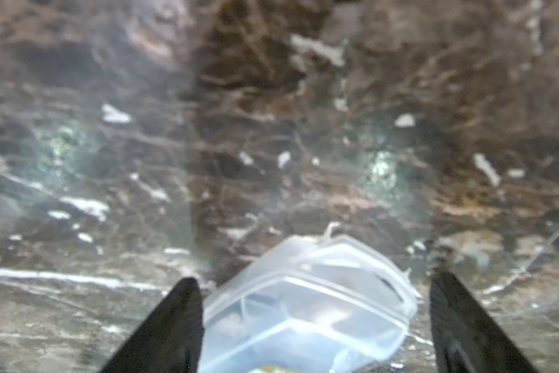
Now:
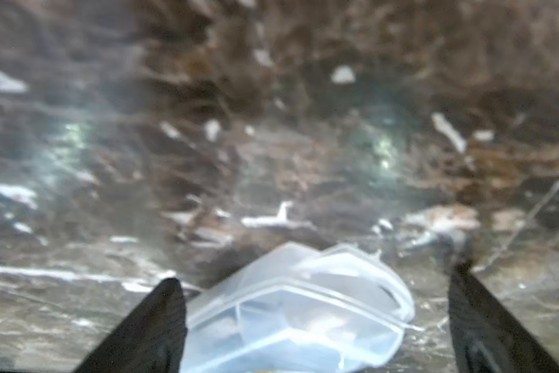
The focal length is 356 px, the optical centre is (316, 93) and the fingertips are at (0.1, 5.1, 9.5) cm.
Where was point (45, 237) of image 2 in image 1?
[103, 247]
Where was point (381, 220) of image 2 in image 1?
[416, 242]
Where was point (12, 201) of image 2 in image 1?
[84, 214]
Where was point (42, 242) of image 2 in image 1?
[98, 251]
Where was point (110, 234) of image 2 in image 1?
[165, 245]
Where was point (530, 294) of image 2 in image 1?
[541, 313]
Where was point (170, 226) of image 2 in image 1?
[223, 241]
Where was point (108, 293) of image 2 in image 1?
[146, 301]
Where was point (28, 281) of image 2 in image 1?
[73, 287]
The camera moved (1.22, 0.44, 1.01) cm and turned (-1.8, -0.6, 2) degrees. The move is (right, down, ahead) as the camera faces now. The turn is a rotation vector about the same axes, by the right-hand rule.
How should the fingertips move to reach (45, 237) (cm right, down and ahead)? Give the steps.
In image 1: (103, 247)
Lens distortion: small
Without the rotation = (103, 247) rotated by (1.8, 0.6, -2) degrees = (116, 240)
Shift in x = 116 - 45 = 71 px
Pixels from centre = 116 - 316 = -200 px
Depth = (focal length * move right - pixels from centre * move ahead) / shift = (356 * 1.22 - (-200) * 1.01) / 71 = (434.32 - (-202)) / 71 = 636.32 / 71 = 9.0 cm
Right of the camera ~ -6.9 cm
Down from the camera ~ 3.4 cm
Offset = (right, down, depth) - fingertips = (-6.9, 3.4, 9.0) - (0.1, 5.1, 9.5) = (-7.0, -1.7, -0.5) cm
Between the fingers? no
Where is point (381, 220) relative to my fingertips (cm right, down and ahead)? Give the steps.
In image 1: (416, 242)
Lens distortion: small
Without the rotation = (416, 242) rotated by (1.8, 0.6, -2) degrees = (424, 226)
Shift in x = 424 - 381 = 43 px
Pixels from centre = 424 - 316 = 108 px
Depth = (focal length * move right - pixels from centre * move ahead) / shift = (356 * 1.22 - 108 * 1.01) / 43 = (434.32 - 109.08) / 43 = 325.24 / 43 = 7.6 cm
Right of the camera ~ 1.4 cm
Down from the camera ~ 2.5 cm
Offset = (right, down, depth) - fingertips = (1.4, 2.5, 7.6) - (0.1, 5.1, 9.5) = (1.3, -2.6, -1.9) cm
Between the fingers? no
